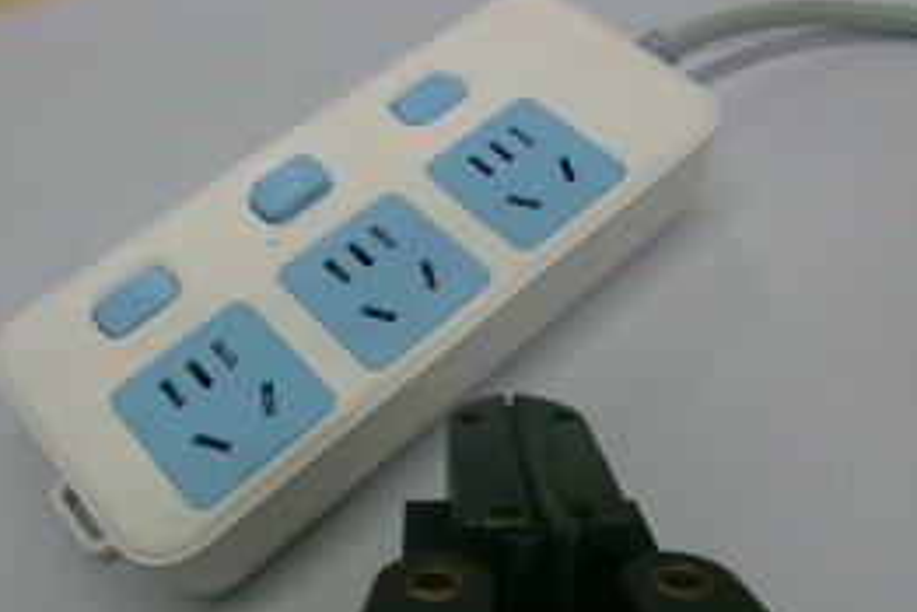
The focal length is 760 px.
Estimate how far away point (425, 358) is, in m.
0.152
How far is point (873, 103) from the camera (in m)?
0.215
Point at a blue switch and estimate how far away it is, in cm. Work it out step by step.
Location: (138, 302)
Edge pixels: (98, 327), (169, 275)
Size in the image = √((169 - 98)² + (327 - 275)²) = 88 px
True size ≈ 1.8 cm
Distance = focal length × true size / size in the image = 760 × 1.8 / 88 = 15.5 cm
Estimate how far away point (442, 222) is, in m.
0.167
